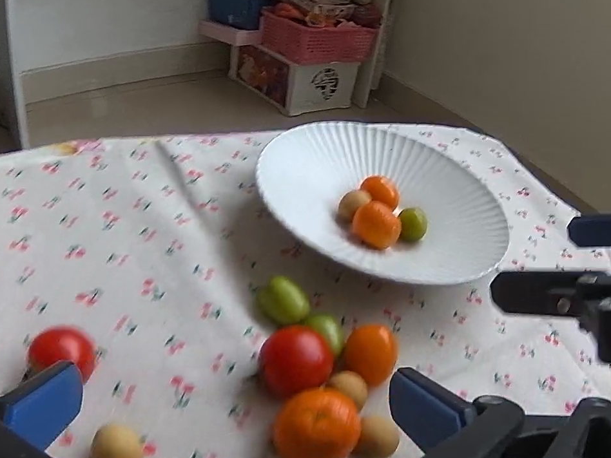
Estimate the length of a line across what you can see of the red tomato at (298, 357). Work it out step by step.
True size ≈ 4.0 cm
Edge pixels: (259, 371), (329, 347)
Apparent size = √((329 - 259)² + (371 - 347)²) = 74 px
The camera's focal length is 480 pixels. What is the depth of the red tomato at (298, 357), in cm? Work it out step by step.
Distance = focal length · true size / apparent size = 480 · 4.0 / 74 = 25.9 cm
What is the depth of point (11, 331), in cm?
27.6
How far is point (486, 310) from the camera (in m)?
0.330
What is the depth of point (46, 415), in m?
0.114
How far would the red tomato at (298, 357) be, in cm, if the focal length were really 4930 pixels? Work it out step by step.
Distance = focal length · true size / apparent size = 4930 · 4.0 / 74 = 266.5 cm
